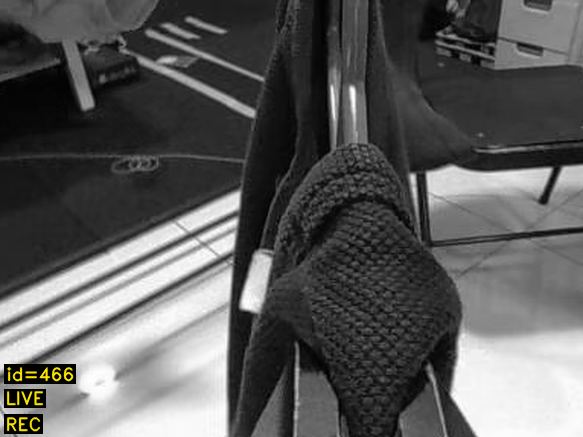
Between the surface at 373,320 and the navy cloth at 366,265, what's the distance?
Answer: 0.9 cm.
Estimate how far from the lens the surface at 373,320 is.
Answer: 7.7 cm.
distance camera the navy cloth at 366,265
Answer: 8.3 cm.
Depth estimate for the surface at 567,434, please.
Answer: 93.2 cm.
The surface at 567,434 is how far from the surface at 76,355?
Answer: 86.4 cm.
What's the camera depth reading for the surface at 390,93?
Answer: 14.8 cm.
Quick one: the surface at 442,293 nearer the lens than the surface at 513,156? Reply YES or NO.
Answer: YES.
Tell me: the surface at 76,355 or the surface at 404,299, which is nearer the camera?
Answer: The surface at 404,299.
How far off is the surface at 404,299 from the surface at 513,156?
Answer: 91.1 cm.
